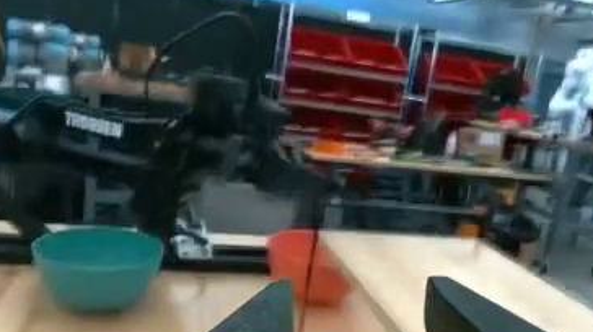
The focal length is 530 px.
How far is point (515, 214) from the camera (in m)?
3.475
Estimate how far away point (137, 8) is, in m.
4.081
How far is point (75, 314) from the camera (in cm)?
55.8
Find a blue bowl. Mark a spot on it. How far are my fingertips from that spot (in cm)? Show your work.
Where the fingertips would meet: at (354, 301), depth: about 10.9 cm
Blue bowl: at (93, 287), depth: about 56.4 cm
Forward = object depth - fingertip depth = 56.4 - 10.9 = 45.5 cm
Right of the fingertips: about -23.4 cm
Down from the fingertips: about 6.2 cm
Distance = sqrt(forward^2 + right^2 + down^2) = sqrt(45.5^2 + (-23.4)^2 + 6.2^2) = 51.5 cm
